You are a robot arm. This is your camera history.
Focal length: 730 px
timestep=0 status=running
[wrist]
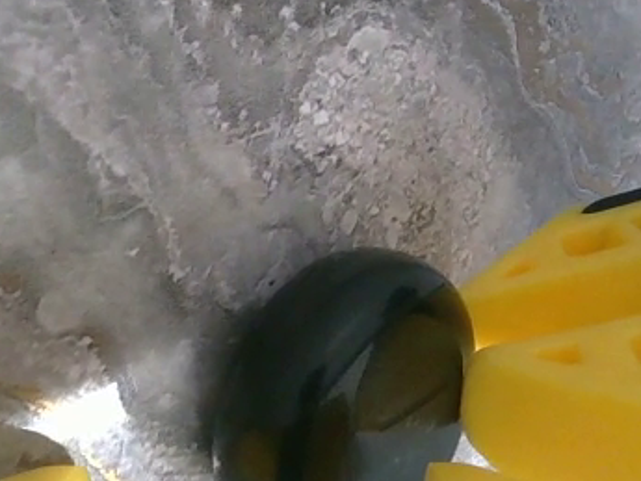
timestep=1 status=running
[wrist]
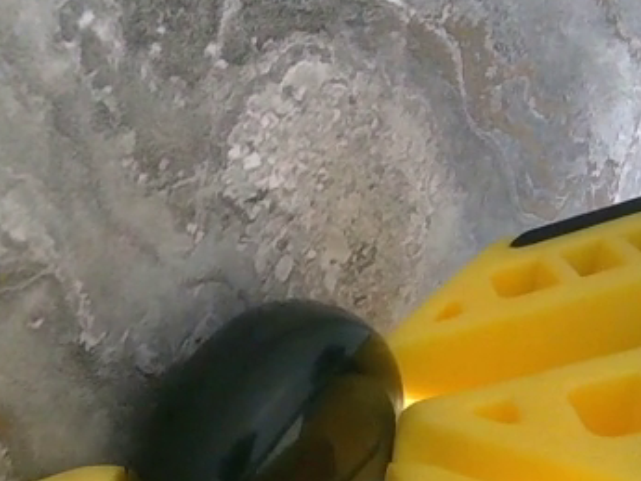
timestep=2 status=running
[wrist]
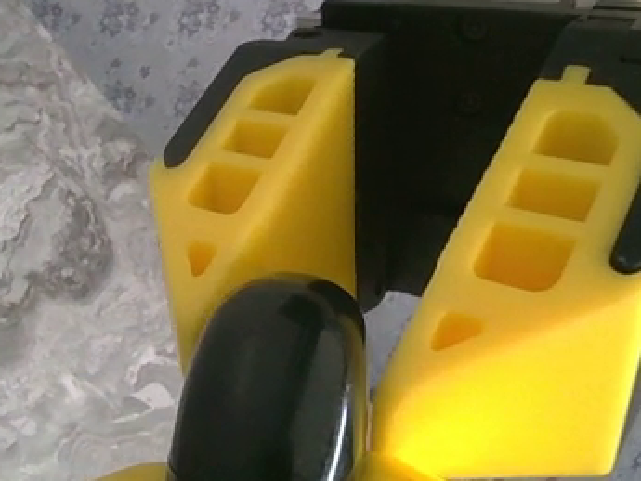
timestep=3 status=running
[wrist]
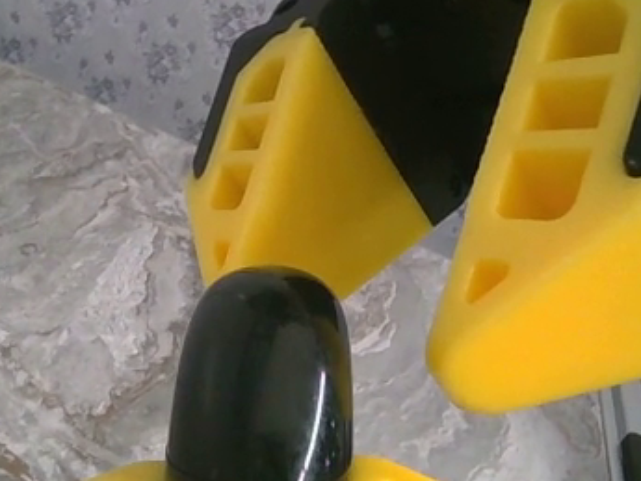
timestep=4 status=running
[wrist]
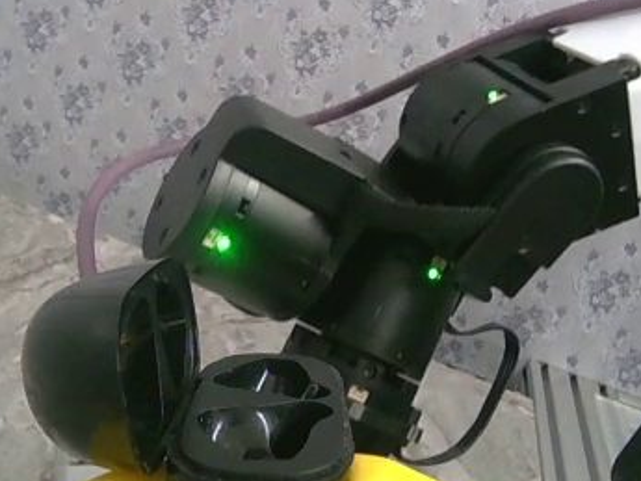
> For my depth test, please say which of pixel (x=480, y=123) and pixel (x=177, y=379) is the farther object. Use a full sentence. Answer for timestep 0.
Depth comparison of pixel (x=480, y=123) and pixel (x=177, y=379): the farther is pixel (x=480, y=123).
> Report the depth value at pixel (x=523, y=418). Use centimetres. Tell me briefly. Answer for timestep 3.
The z-distance from the camera to pixel (x=523, y=418) is 55.2cm.
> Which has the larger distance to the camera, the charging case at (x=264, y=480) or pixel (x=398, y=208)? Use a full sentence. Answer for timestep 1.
Between the charging case at (x=264, y=480) and pixel (x=398, y=208), the one lying at greater depth is pixel (x=398, y=208).
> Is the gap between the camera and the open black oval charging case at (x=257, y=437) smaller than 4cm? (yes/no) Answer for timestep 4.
No
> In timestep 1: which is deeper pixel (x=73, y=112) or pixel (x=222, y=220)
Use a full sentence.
Of pixel (x=73, y=112) and pixel (x=222, y=220), the more remote from the camera is pixel (x=222, y=220).
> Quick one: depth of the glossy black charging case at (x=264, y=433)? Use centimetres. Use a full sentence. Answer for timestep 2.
Measured from the camera, the glossy black charging case at (x=264, y=433) is 7.2cm away.
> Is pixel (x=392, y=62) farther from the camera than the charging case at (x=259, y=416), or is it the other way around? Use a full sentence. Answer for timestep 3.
Of the two, pixel (x=392, y=62) and the charging case at (x=259, y=416), the farther is pixel (x=392, y=62).
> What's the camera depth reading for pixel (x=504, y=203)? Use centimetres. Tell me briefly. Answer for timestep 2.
The photo places pixel (x=504, y=203) at a depth of 10.5cm.
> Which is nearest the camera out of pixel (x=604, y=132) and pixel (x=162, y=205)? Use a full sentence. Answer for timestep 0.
In the comparison between pixel (x=604, y=132) and pixel (x=162, y=205), the closer to the camera is pixel (x=162, y=205).
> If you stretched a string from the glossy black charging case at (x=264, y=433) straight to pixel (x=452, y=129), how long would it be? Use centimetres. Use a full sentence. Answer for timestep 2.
The distance of the glossy black charging case at (x=264, y=433) from pixel (x=452, y=129) is about 9.7cm.
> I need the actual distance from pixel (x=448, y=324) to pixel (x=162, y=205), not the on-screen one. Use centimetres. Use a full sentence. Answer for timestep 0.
A straight line from pixel (x=448, y=324) to pixel (x=162, y=205) would be 4.6cm long.
